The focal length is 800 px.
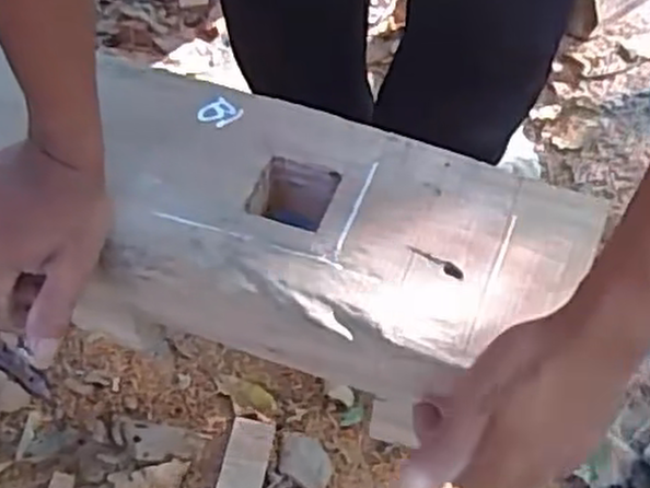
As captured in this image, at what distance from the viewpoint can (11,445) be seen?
930 mm

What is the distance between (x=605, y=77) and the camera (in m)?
1.20

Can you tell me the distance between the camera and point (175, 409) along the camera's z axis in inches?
37.72

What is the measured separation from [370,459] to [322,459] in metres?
0.06

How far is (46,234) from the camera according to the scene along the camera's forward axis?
0.46 meters

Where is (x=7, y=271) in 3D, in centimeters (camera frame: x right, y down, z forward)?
(-18.4, 1.8, 46.1)

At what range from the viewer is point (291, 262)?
19.13 inches

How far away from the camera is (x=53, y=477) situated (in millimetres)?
906

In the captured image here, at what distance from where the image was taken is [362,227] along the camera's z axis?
500mm

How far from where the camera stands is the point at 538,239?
1.627ft

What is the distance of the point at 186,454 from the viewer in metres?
0.93

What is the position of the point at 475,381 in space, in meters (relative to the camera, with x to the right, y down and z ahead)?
(0.075, 0.070, 0.395)

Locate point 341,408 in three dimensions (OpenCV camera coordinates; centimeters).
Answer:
(2.1, 20.5, 96.0)
